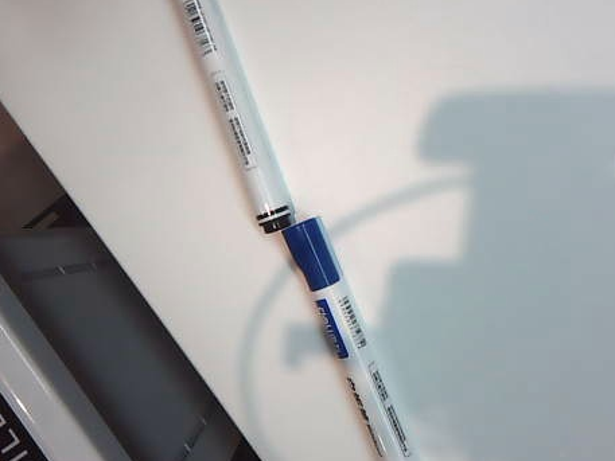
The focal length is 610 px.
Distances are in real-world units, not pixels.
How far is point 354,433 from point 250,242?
0.103m

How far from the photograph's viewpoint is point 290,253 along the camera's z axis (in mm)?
283

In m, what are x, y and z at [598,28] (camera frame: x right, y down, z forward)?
(0.116, -0.080, 0.250)

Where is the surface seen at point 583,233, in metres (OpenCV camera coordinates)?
(0.116, 0.001, 0.260)

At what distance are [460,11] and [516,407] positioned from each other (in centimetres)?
17.3

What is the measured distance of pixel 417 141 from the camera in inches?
10.54

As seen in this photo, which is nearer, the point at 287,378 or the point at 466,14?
the point at 466,14

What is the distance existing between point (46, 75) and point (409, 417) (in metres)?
0.236

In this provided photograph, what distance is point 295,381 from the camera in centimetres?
29.1

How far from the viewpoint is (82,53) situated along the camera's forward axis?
0.290 meters

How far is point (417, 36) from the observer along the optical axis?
263 mm

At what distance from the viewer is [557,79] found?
0.837 feet

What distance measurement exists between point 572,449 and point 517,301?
0.233 feet

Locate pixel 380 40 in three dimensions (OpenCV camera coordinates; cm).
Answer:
(3.1, -8.1, 26.6)

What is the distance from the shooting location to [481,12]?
25.7cm

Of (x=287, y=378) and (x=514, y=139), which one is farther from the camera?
(x=287, y=378)

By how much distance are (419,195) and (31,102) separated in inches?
7.50

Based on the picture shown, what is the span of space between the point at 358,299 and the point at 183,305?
0.086 m

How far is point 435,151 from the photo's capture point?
0.876 feet

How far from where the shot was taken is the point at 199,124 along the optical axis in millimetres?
284
